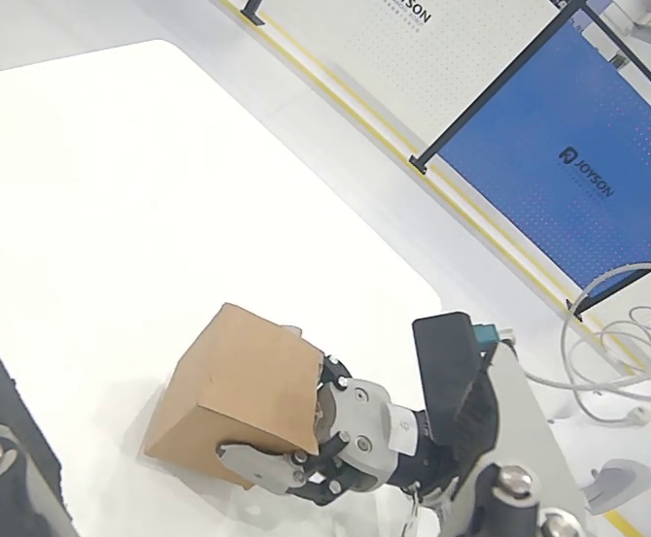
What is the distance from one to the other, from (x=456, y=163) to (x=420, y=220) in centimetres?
63.9

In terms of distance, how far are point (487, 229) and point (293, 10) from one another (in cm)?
182.3

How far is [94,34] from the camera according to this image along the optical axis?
6.060ft

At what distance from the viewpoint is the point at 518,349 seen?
2513mm

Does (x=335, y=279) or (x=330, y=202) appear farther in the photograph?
(x=330, y=202)

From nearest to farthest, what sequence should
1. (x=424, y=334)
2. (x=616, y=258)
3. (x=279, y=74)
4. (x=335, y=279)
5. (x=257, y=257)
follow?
(x=424, y=334)
(x=257, y=257)
(x=335, y=279)
(x=279, y=74)
(x=616, y=258)

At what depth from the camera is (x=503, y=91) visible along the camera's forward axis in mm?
2893

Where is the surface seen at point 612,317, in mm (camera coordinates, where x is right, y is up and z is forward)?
(1903, -330, 3314)

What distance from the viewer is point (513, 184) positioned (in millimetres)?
3103

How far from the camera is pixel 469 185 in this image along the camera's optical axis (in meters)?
3.178

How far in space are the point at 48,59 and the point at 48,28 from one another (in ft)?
0.679

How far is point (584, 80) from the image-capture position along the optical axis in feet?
9.091

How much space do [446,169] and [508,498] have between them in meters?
3.241

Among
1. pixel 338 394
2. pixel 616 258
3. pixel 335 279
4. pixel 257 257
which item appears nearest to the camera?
pixel 338 394

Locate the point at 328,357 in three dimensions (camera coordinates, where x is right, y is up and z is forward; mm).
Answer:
(3, -64, 331)

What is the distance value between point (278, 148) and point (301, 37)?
104.62 inches

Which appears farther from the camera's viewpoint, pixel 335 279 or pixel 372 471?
pixel 335 279

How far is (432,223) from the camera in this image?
280.7 centimetres

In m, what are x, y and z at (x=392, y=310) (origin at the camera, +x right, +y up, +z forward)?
(0.090, -0.058, 0.655)

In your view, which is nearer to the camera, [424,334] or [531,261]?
[424,334]

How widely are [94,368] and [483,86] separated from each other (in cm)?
301.4

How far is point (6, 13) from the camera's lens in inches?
62.03

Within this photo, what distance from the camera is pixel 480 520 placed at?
7.7 centimetres
